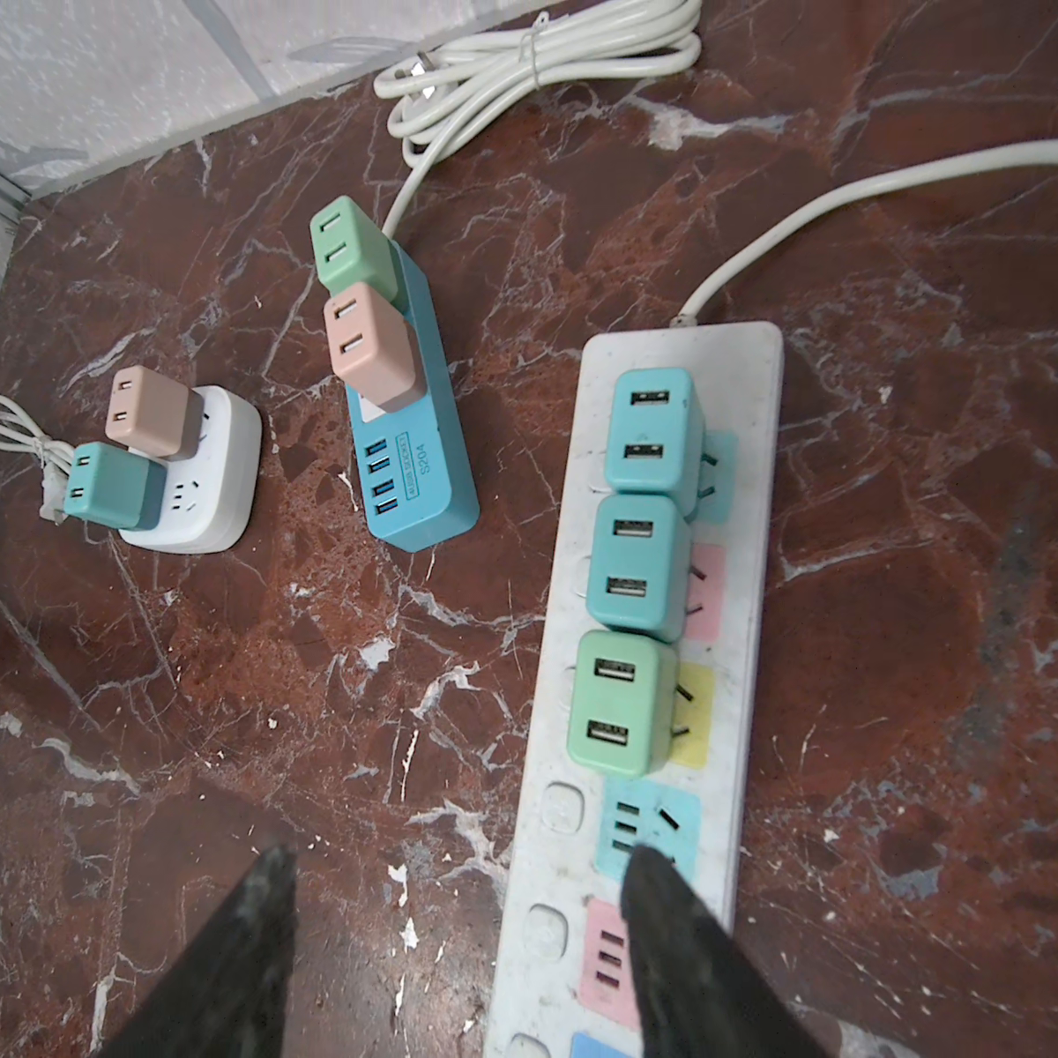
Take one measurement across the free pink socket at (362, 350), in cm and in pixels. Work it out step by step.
Physical size ≈ 4.0 cm
Edges: (331, 361), (410, 335)
Size in the image = sqrt((410 - 331)^2 + (361 - 335)^2) = 83 px
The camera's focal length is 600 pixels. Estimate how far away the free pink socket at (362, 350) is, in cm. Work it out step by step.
Depth = focal length * physical size / size in the image = 600 * 4.0 / 83 = 28.9 cm
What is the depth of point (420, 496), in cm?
29.2
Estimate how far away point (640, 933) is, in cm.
8.5
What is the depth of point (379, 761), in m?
0.306
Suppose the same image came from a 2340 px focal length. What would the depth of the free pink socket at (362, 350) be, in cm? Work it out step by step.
Depth = focal length * physical size / size in the image = 2340 * 4.0 / 83 = 112.8 cm
